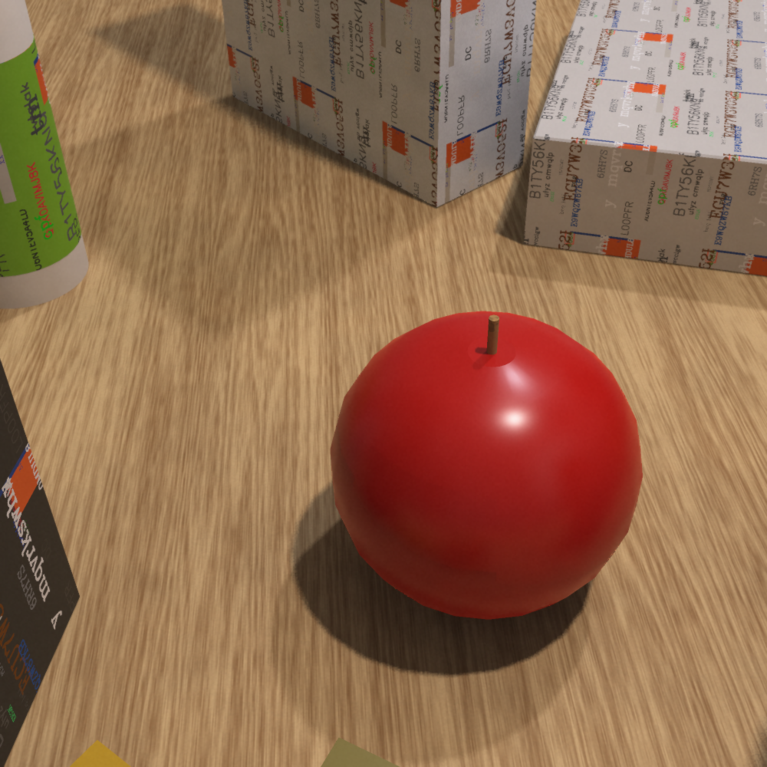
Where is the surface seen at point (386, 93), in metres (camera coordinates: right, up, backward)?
(0.001, 0.125, -0.436)

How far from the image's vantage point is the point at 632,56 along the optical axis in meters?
0.45

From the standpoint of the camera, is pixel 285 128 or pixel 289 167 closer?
pixel 289 167

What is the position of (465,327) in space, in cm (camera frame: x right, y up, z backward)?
(2.1, 1.4, -25.7)

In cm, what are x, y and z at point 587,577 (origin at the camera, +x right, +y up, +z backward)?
(5.1, -4.9, -25.4)

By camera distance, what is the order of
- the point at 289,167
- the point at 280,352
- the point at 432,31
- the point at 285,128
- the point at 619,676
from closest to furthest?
the point at 619,676 → the point at 280,352 → the point at 432,31 → the point at 289,167 → the point at 285,128

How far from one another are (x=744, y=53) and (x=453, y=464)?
0.31m

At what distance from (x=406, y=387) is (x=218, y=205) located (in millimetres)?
235

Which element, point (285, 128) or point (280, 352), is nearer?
point (280, 352)

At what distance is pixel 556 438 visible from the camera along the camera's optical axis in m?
0.23

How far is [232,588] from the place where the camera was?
288mm

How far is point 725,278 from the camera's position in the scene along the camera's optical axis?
1.316ft

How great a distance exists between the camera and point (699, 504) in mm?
310

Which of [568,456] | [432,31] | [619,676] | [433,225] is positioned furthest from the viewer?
[433,225]

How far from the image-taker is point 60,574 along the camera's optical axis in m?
0.27

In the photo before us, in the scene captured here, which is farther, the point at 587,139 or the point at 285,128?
the point at 285,128

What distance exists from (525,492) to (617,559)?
7.7 centimetres

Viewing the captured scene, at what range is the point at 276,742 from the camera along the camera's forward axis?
0.25 metres

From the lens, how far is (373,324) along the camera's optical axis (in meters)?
0.38

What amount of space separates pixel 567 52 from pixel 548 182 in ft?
0.28

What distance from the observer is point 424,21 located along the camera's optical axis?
39.8cm

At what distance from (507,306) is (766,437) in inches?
4.25

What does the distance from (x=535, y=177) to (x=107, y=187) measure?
198 millimetres
